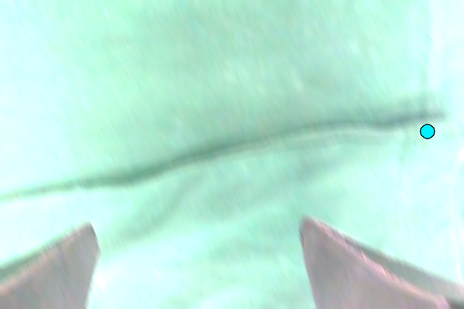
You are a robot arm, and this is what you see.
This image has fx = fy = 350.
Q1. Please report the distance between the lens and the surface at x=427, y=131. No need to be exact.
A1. Roughly 14 centimeters.

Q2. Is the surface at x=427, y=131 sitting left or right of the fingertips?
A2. Right.

